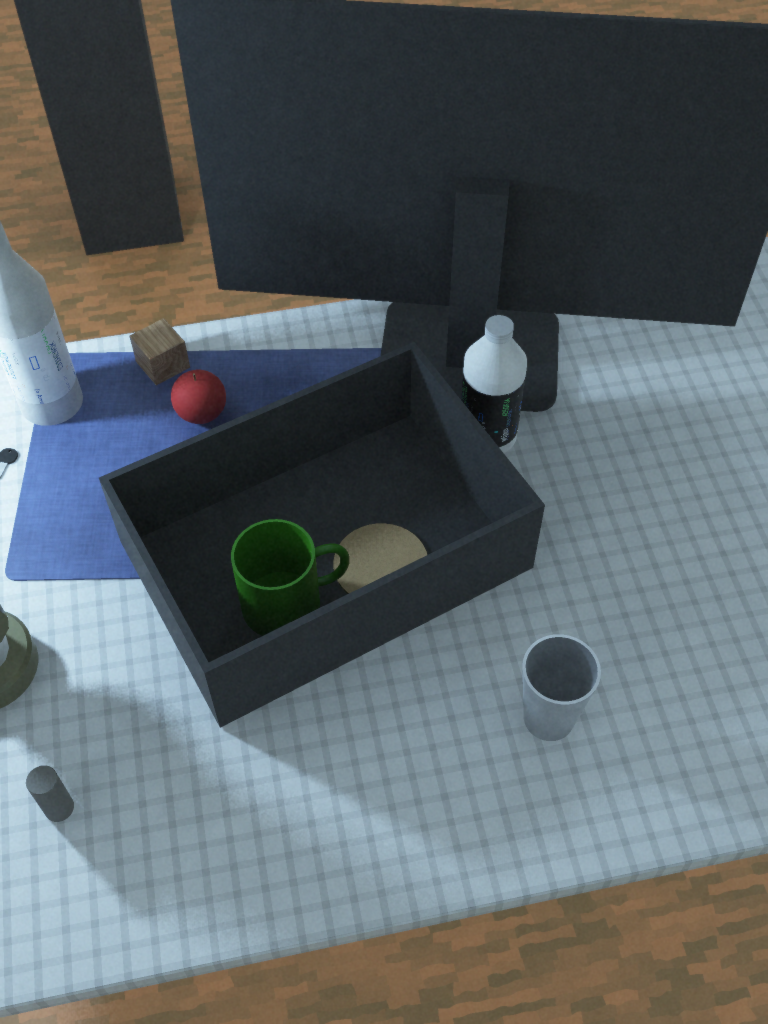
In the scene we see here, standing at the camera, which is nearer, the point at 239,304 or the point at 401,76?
the point at 401,76

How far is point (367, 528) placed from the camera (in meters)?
1.30

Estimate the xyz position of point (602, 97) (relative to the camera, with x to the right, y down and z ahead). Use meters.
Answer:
(0.213, -0.404, 1.137)

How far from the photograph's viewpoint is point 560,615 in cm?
125.1

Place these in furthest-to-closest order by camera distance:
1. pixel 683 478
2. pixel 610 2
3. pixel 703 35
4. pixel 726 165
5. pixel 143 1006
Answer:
pixel 610 2, pixel 143 1006, pixel 683 478, pixel 726 165, pixel 703 35

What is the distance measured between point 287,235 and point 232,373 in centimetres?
20.3

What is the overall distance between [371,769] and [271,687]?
0.13 metres

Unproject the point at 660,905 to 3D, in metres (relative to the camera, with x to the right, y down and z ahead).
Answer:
(0.462, 0.658, 1.951)

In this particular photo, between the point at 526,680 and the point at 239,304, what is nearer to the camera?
the point at 526,680

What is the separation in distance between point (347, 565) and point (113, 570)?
26.6 centimetres

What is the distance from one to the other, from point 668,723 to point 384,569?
0.34 m

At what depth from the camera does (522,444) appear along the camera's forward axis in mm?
1384

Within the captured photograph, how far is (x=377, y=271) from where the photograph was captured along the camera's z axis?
1356 mm

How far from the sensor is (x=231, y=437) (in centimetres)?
125.8

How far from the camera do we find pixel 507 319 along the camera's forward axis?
4.097 ft

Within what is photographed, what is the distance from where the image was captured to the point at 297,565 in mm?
1254

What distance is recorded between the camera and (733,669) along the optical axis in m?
1.21
